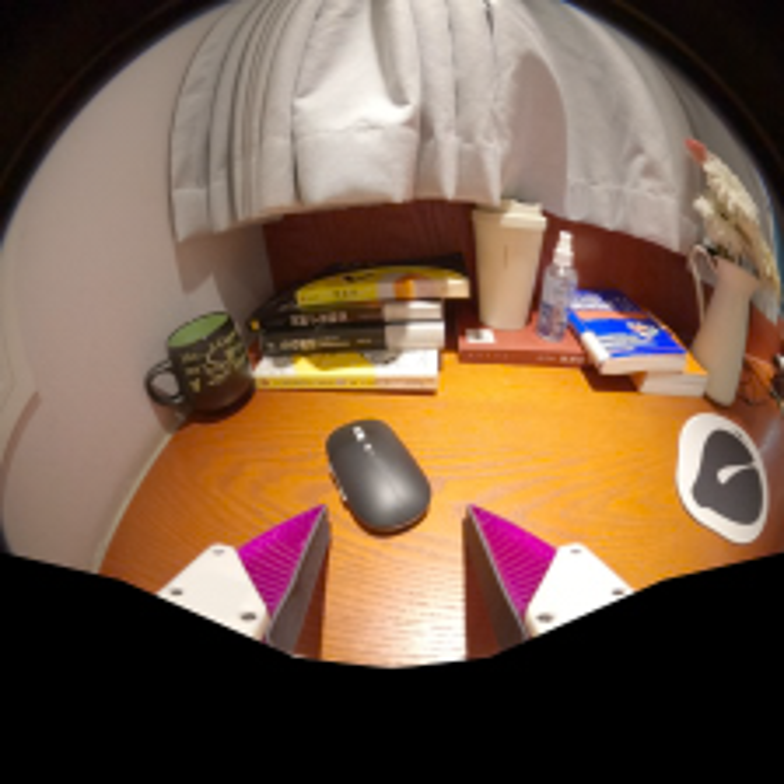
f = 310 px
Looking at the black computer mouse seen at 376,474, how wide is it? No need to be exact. ~0.06 m
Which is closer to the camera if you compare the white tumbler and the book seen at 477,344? The white tumbler
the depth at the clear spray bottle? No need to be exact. ~0.30 m
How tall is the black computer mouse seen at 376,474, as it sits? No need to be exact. ~0.03 m
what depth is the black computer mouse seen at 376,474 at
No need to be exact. ~0.21 m
